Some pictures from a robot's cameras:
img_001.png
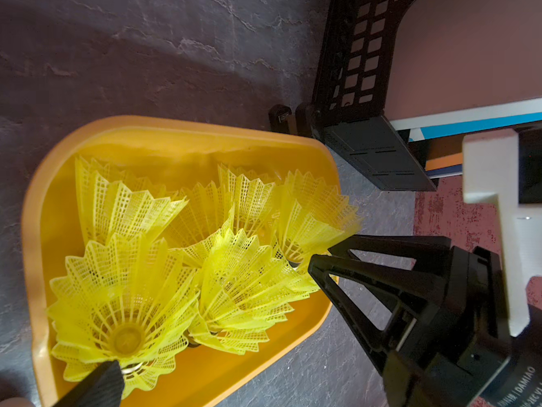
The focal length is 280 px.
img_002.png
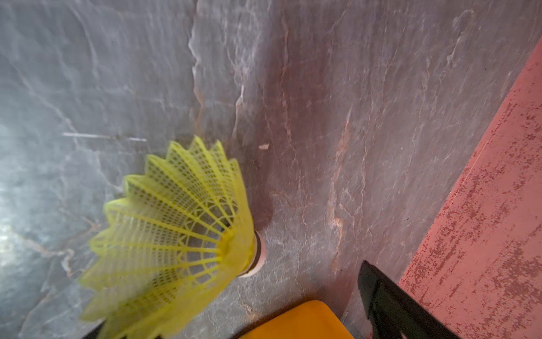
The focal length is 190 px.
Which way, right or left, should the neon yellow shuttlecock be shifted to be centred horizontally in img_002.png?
right

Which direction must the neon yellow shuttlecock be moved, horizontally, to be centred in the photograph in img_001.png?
right

